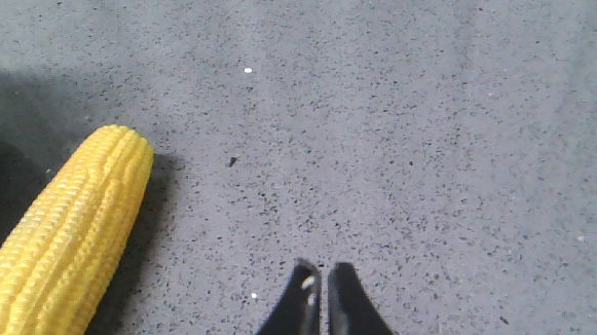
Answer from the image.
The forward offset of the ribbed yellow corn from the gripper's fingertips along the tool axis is 4 inches.
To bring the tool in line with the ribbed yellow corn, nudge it left.
